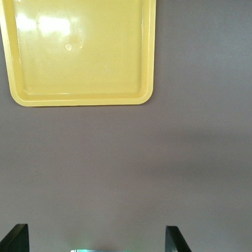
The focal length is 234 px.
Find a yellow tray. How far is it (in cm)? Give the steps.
Pixel: (80, 54)
Edges: (5, 53), (154, 53)
Apparent span = 154 - 5 = 149 px
Physical span: about 33.4 cm
Depth = focal length * physical span / apparent span = 234 * 33.4 / 149 = 52.5 cm
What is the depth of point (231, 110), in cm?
59.1
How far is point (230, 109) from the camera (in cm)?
59.0
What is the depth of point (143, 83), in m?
0.557
